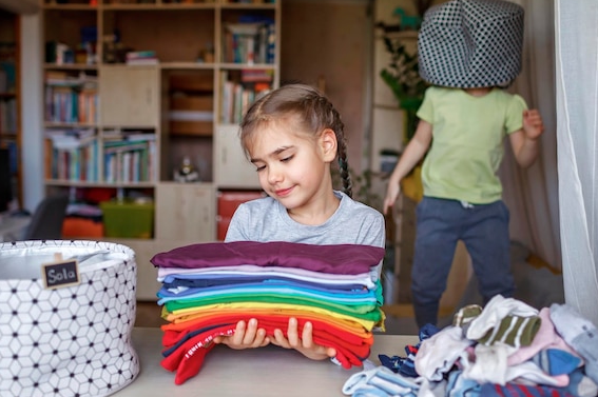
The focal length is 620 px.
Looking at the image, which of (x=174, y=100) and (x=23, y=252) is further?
(x=174, y=100)

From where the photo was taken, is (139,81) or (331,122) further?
(139,81)

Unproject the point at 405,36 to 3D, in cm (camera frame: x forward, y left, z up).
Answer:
(437, -74, 113)

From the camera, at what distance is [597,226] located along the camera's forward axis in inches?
47.3

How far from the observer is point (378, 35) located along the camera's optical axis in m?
4.58

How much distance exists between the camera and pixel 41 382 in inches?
31.6

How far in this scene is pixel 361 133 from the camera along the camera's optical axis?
216 inches

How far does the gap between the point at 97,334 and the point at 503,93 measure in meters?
1.95

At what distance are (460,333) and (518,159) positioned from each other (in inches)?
63.8

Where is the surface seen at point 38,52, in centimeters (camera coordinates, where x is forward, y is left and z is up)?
(446, 187, 105)

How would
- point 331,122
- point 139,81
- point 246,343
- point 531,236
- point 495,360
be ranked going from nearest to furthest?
point 495,360, point 246,343, point 331,122, point 531,236, point 139,81

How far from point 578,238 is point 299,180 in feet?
1.77

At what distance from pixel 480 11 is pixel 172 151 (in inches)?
129

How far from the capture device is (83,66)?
176 inches

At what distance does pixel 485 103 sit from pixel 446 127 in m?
0.17

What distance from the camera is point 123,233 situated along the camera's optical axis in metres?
4.53

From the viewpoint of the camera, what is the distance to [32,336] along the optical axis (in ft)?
2.54

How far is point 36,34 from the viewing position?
4.46 m

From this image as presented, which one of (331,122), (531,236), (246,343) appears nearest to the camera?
(246,343)

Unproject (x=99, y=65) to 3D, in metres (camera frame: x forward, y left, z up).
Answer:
(4.45, 1.43, 0.95)

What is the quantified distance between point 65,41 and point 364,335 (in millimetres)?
4583

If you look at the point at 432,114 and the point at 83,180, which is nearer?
the point at 432,114

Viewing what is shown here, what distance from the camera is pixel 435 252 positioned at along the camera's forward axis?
2402 mm
